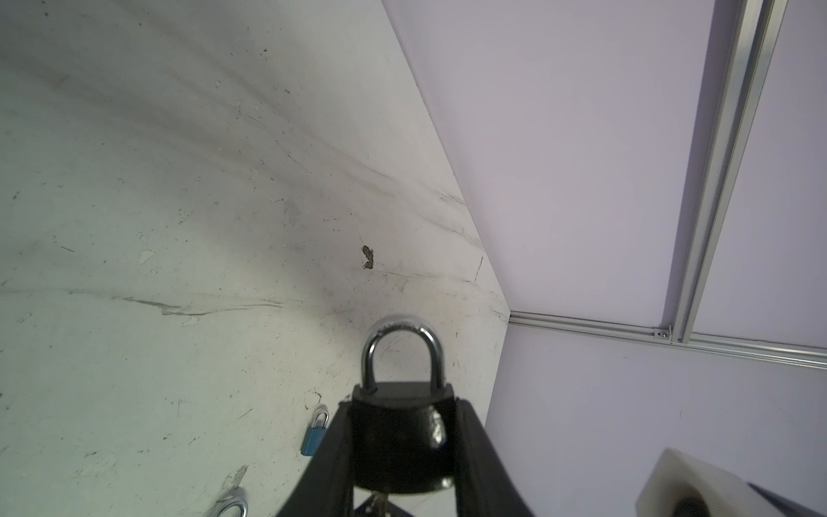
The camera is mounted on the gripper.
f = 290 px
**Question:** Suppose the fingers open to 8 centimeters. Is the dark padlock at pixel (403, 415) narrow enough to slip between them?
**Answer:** yes

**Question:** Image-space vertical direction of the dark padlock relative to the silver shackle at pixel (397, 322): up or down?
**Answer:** down

